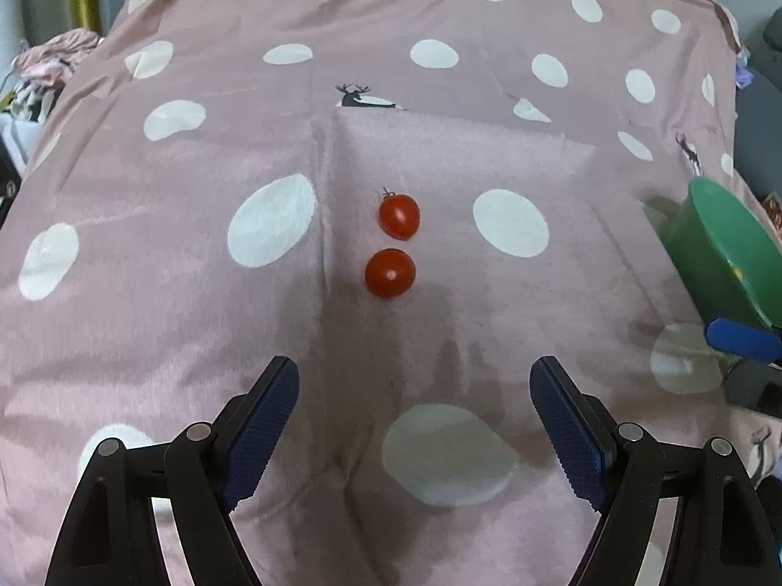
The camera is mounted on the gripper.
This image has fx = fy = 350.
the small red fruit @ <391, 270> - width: 31 millimeters.
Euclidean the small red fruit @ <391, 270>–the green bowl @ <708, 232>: 253 millimeters.
